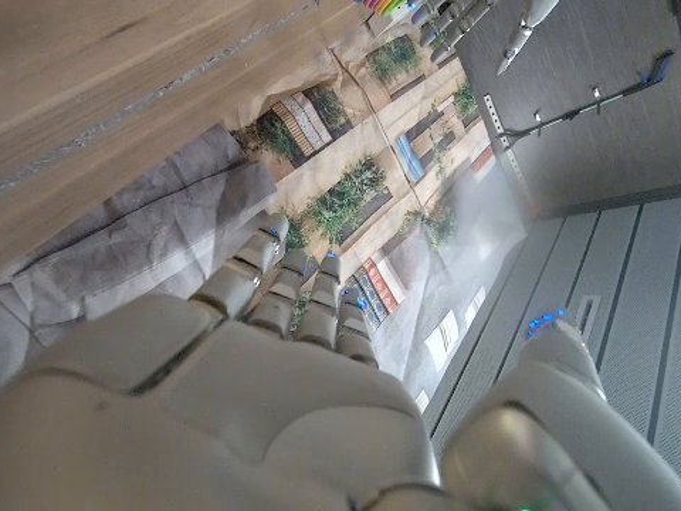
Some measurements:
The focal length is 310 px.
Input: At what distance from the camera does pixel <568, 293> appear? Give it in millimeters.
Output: 1768 millimeters
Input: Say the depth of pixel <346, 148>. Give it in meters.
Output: 0.768 meters
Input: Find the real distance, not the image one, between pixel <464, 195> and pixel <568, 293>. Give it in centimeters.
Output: 122.0 centimeters
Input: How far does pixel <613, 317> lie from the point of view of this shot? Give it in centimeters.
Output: 151.3 centimeters
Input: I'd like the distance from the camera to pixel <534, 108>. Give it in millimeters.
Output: 1962 millimeters
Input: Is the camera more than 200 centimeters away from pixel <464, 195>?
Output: no
